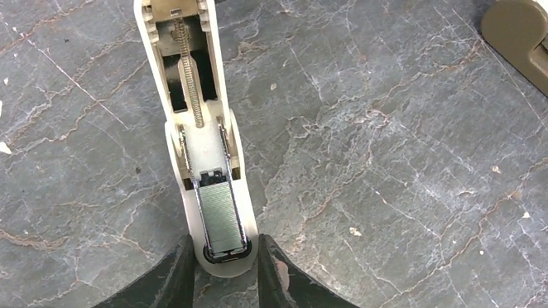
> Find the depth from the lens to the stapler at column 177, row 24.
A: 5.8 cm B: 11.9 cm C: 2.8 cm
B
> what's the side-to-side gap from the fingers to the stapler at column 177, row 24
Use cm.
1.6 cm to the left
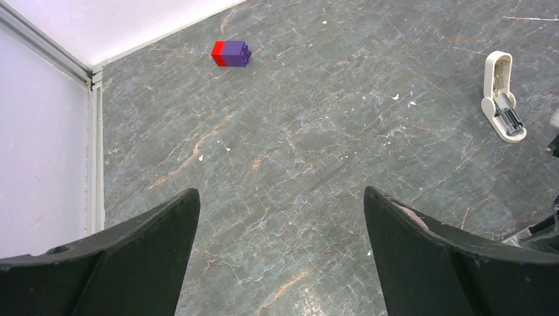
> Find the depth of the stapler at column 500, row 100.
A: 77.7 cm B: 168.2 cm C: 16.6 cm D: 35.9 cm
D
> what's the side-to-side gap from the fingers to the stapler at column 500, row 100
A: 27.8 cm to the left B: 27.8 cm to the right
B
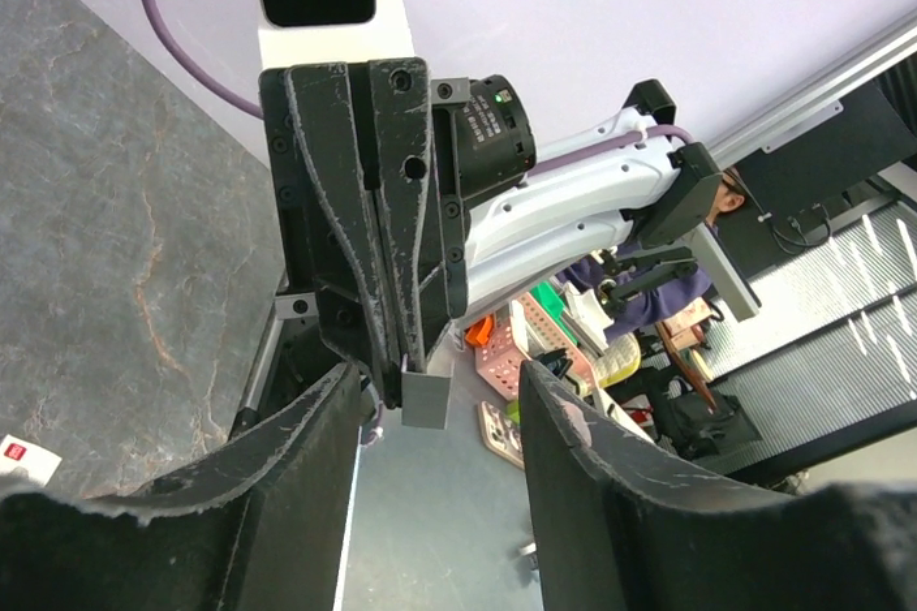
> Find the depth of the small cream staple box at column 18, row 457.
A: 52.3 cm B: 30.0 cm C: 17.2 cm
B
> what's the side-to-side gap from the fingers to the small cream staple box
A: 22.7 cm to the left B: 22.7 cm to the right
A
